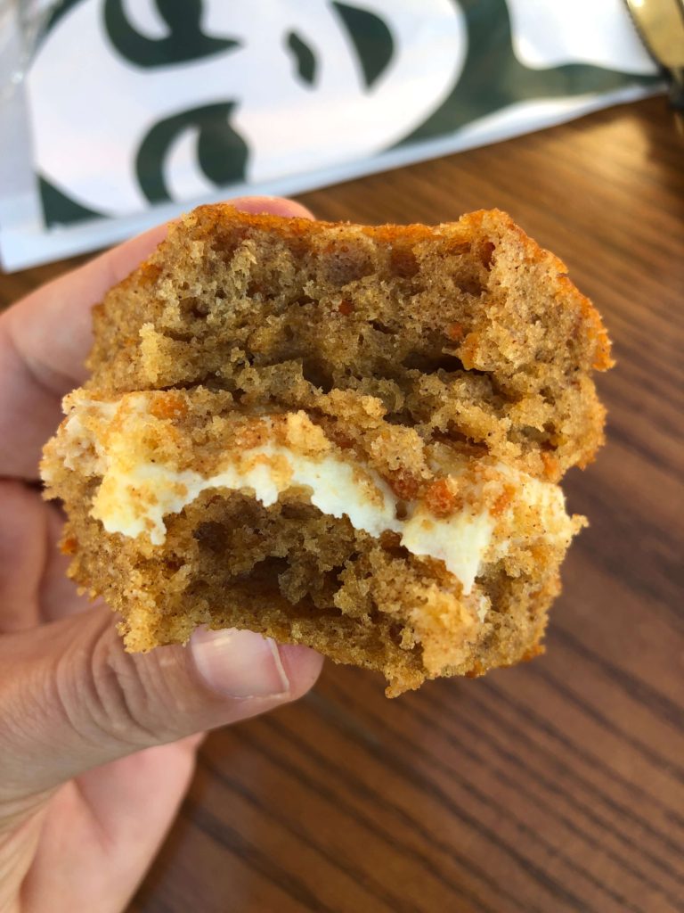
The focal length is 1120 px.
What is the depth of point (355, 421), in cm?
13.2
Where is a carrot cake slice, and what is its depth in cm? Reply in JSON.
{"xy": [334, 438], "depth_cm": 13.2}
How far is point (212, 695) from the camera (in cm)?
14.1
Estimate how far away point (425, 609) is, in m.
0.13
